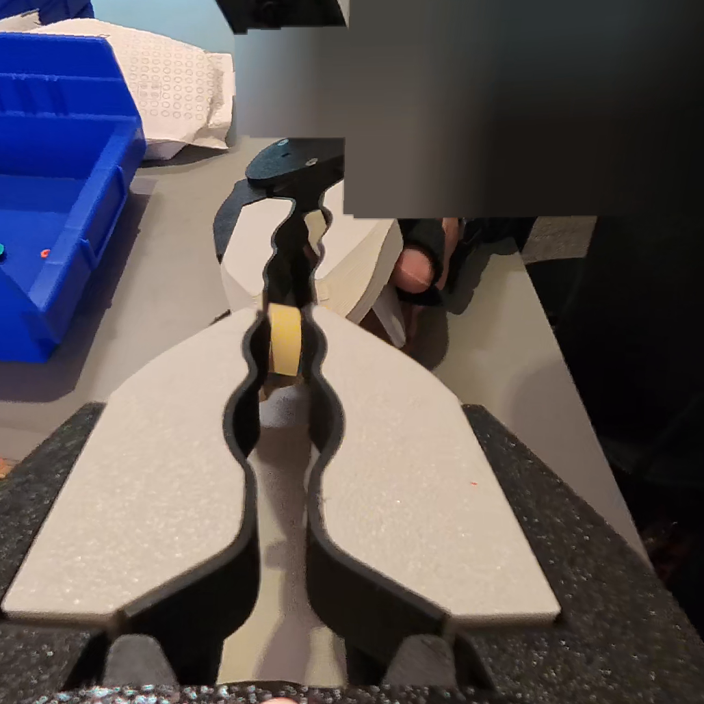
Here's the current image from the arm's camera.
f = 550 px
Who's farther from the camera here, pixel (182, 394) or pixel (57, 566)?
pixel (182, 394)
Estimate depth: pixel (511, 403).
approx. 32.3 cm
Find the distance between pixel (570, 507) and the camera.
approx. 8.0 cm
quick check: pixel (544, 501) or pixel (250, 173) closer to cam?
pixel (544, 501)
